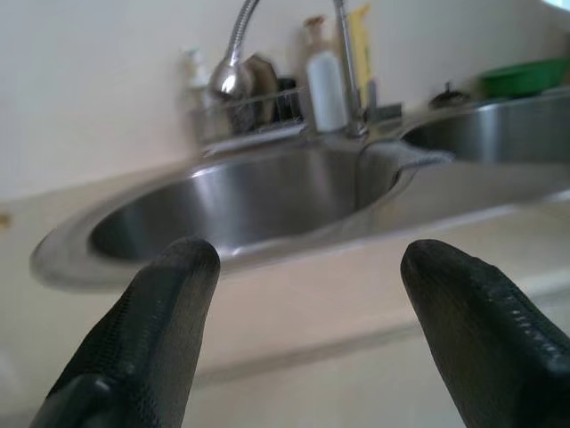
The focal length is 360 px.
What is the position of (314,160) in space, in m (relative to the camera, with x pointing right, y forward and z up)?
(0.043, 0.585, 0.084)

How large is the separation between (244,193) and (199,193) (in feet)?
0.242

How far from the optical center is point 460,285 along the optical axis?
75 mm

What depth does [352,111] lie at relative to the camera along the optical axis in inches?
22.91

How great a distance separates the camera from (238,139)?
0.622 meters

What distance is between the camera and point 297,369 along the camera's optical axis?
157 mm

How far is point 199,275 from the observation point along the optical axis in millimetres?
87

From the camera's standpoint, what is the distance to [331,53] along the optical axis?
600 millimetres

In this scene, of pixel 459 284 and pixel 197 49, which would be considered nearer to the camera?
pixel 459 284

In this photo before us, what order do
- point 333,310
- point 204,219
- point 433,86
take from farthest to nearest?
point 433,86 → point 204,219 → point 333,310

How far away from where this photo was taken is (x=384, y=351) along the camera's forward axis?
0.524 ft

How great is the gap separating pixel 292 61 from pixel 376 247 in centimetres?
53.6

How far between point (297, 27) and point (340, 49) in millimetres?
121

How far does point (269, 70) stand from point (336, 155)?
17.5cm

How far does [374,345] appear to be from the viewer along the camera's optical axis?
0.519 ft

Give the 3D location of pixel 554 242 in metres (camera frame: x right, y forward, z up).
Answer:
(0.129, 0.174, -0.015)

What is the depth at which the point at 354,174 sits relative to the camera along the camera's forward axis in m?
0.530

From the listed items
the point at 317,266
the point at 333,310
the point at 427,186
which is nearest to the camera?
the point at 333,310

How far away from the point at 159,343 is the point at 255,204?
0.557m

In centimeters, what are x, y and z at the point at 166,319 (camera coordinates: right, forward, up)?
(-2.2, 6.5, -1.9)

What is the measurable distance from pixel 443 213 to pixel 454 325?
0.171 meters

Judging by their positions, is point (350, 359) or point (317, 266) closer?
point (350, 359)

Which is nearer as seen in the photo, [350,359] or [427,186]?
[350,359]
